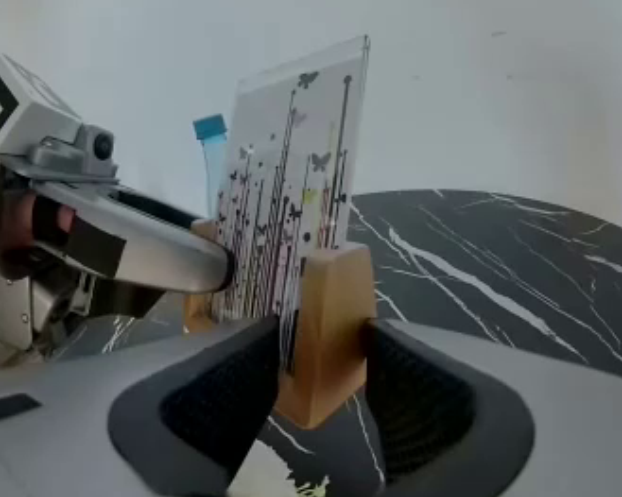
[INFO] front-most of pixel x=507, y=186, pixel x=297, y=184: Pixel x=297, y=184.
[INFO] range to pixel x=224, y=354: 0.088 m.
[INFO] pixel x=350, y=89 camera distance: 0.102 m.
